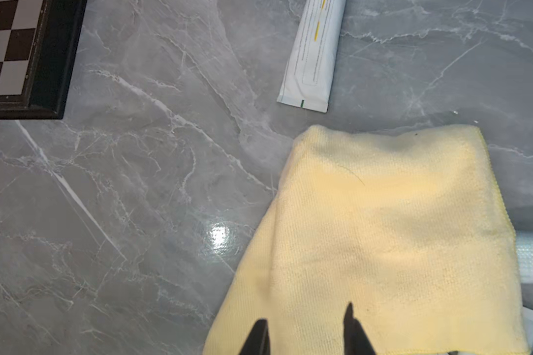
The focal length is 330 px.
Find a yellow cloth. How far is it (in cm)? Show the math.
Location: (384, 230)
Edges: (239, 264), (513, 230)
Span in the image = sqrt((513 - 239)**2 + (264 - 230)**2) = 276 px
Physical span ~ 21.3 cm
Distance from the camera = focal length * physical span / span in the image = 330 * 21.3 / 276 = 25.5 cm
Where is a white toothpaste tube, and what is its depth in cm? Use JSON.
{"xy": [309, 72], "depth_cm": 30.5}
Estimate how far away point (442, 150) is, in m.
0.248
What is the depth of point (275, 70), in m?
0.328
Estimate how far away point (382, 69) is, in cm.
30.2
